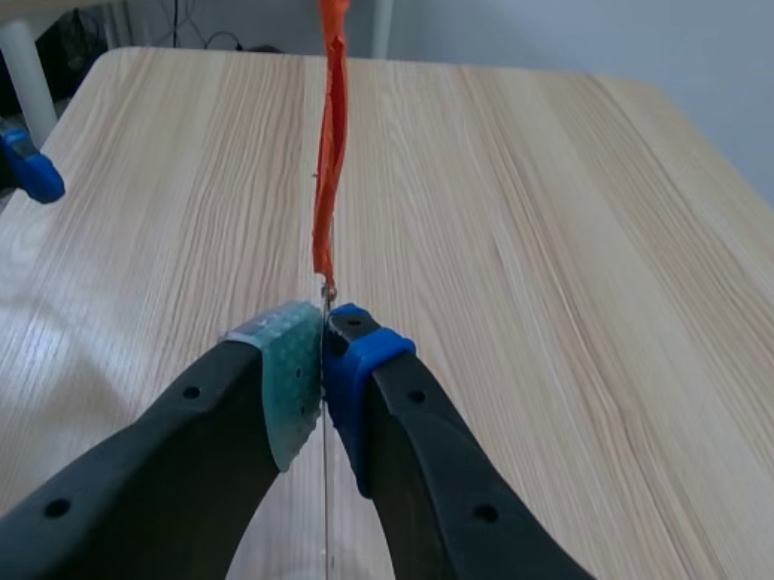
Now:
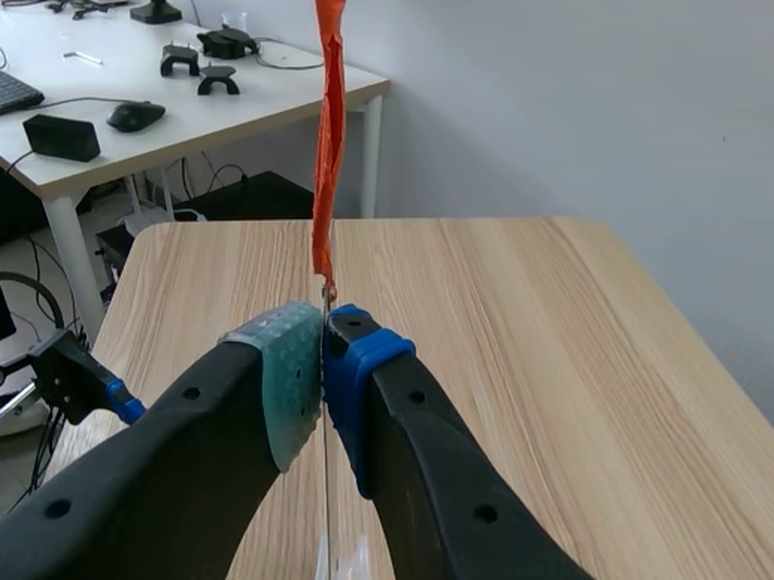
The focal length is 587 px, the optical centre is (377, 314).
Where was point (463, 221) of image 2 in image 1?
[487, 69]
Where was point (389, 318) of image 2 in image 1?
[397, 159]
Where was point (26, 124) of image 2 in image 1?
out of view
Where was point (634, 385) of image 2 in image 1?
[690, 245]
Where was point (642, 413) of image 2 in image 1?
[699, 274]
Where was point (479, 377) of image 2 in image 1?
[503, 224]
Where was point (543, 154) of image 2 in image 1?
[579, 20]
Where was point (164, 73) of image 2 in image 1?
out of view
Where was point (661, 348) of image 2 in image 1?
[721, 209]
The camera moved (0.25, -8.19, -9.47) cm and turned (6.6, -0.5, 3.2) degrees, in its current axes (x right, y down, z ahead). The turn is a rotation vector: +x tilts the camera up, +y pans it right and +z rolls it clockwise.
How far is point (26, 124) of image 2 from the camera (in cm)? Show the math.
In image 1: out of view, so can't triangulate
Estimated depth ≈ 86.8 cm
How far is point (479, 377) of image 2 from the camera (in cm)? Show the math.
In image 1: (503, 224)
Lens distortion: small
With the camera's turn undone = (503, 224) rotated by (-6.6, 0.5, -3.2) degrees = (504, 285)
Disparity in y = 285 − 377 = -92 px
Pixels from centre = 285 − 314 = -29 px
Depth = (focal length × move down − pixels from centre × move ahead) / disparity = (587 × (-8.19) − (-29) × (-9.47)) / (-92) = (-4807.53 − 274.63) / (-92) = -5082.16 / (-92) = 55.2 cm
